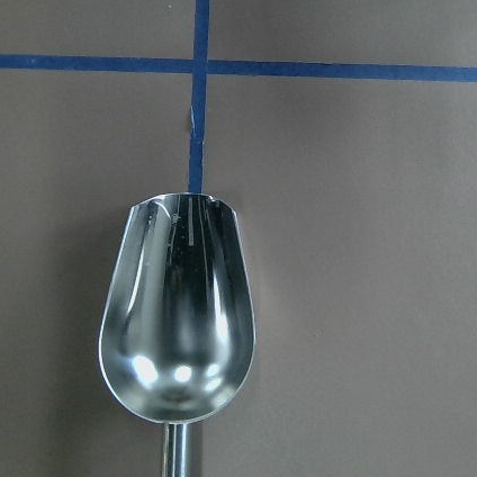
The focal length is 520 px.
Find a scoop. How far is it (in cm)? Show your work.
Location: (177, 340)
Opposite edges: (102, 329), (251, 359)
Size in the image = sqrt((251 - 102)^2 + (359 - 329)^2) = 152 px
True size: about 9.7 cm
Distance = focal length * true size / size in the image = 520 * 9.7 / 152 = 33.2 cm
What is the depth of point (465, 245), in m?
0.37
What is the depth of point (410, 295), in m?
0.37
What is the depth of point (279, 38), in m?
0.37
